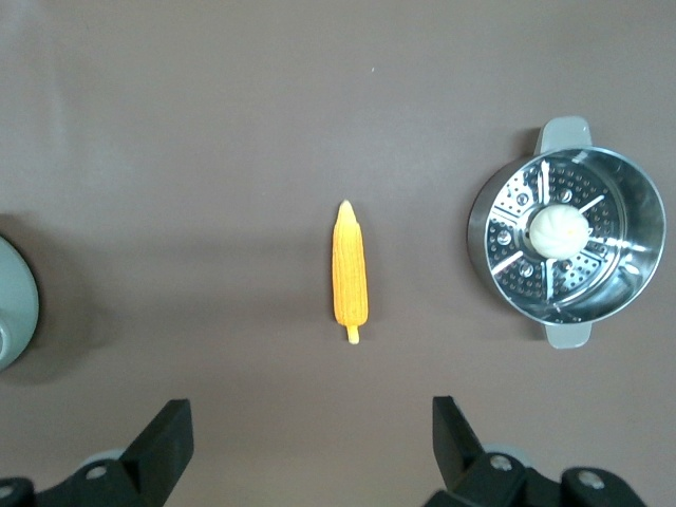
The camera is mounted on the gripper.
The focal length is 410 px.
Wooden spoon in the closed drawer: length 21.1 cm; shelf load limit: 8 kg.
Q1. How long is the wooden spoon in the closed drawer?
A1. 21.1 cm

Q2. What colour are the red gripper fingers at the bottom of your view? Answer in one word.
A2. Black

Q3. What is the maximum extent of the corn at (x=351, y=279) (centimetres)? Digits only.
A3. 21.3

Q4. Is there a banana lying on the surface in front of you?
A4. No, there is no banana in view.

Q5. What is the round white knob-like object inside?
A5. It is inside the round metal pot with pale handles.

Q6. Do you know how wide the corn at (x=351, y=279) is (centimetres)? Digits only.
A6. 4.8

